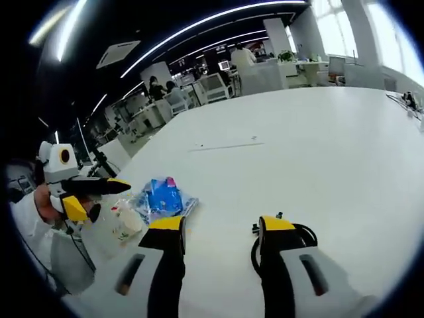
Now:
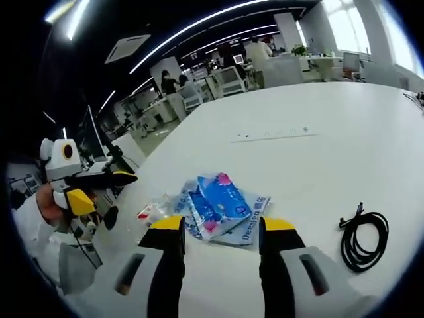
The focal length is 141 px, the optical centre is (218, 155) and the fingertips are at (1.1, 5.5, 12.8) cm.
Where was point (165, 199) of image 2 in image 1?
[131, 196]
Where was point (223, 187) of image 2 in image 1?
[170, 188]
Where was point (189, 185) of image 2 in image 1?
[148, 186]
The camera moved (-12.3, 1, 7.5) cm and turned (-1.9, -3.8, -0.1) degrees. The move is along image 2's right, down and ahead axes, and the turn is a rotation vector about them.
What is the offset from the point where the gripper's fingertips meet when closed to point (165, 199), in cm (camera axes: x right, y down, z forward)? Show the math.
Same point in image 1: (131, 196)
Lens distortion: too large to triangulate
Depth by eye ≈ 31.7 cm
Right of the camera ≈ -13.1 cm
Down from the camera ≈ 11.0 cm
From the fingertips = (right, down, depth) − fingertips = (-13.1, 11.0, 31.7) − (1.1, 5.5, 12.8) = (-14.2, 5.5, 18.9) cm
Between the fingers? no
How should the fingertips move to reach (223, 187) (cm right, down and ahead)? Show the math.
Same point in image 1: (170, 188)
Lens distortion: too large to triangulate
Depth by eye ≈ 29.8 cm
Right of the camera = (x − centre x) × depth / focal length = (223 − 218) × 29.8 / 141 = 1.1 cm
Down from the camera = (y − centre y) × depth / focal length = (187 − 155) × 29.8 / 141 = 6.8 cm
From the fingertips = (right, down, depth) − fingertips = (1.1, 6.8, 29.8) − (1.1, 5.5, 12.8) = (0.0, 1.3, 17.0) cm
Between the fingers? no
